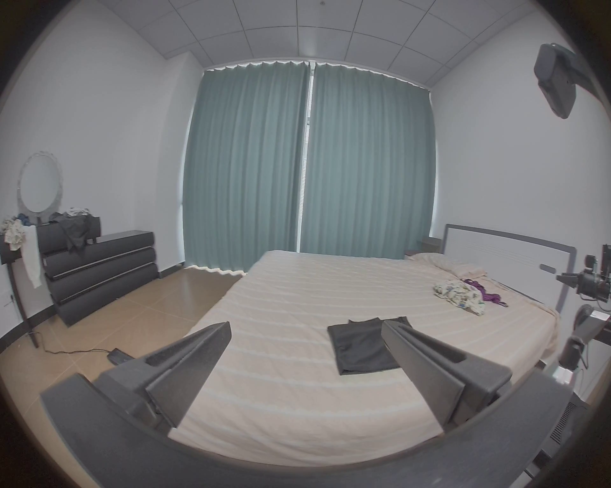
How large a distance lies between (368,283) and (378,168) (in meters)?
1.497

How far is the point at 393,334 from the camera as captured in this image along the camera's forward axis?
0.247ft

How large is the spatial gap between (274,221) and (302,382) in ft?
5.690

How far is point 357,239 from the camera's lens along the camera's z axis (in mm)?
1947

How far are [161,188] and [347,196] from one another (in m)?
2.155

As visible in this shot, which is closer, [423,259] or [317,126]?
[423,259]

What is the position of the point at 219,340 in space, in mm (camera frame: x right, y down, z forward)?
(-49, 55, 80)

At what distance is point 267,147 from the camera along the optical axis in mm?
1741

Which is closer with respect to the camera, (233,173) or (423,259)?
(423,259)

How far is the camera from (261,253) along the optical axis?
2000 millimetres

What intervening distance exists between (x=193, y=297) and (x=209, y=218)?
1.001 m

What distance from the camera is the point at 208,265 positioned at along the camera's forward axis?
2055mm

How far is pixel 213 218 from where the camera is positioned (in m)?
1.903

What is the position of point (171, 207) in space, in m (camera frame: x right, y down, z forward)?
(-1.638, -0.446, 1.664)

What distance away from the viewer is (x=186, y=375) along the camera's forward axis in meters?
0.049

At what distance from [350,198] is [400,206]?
673 millimetres

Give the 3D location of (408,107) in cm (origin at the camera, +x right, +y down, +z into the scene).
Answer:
(140.7, -186.5, 159.7)

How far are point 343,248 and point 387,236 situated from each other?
0.603 metres

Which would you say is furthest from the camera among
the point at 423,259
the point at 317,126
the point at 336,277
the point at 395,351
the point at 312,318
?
the point at 317,126

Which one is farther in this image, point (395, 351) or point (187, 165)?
point (187, 165)

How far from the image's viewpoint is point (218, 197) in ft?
6.068

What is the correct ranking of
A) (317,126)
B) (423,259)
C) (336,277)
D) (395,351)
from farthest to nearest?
(317,126), (423,259), (336,277), (395,351)

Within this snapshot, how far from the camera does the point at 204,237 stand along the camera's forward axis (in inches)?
76.92
